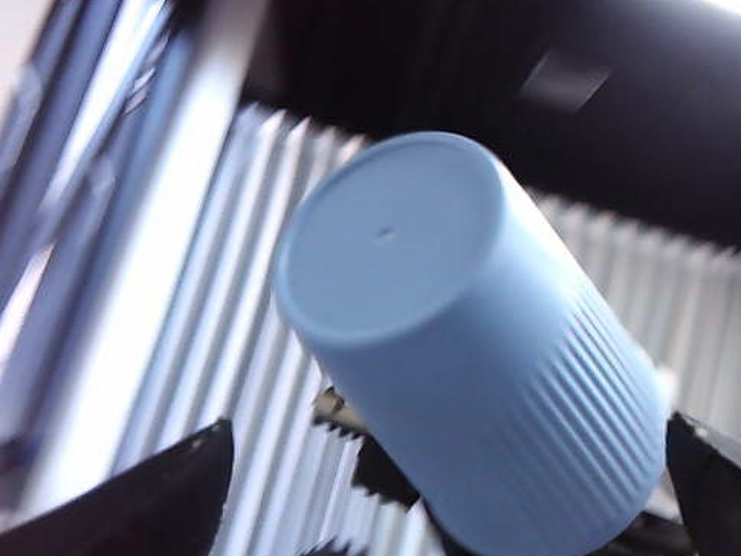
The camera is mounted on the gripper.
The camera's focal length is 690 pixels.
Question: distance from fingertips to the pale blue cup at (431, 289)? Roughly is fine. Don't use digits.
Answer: Thirty-two millimetres

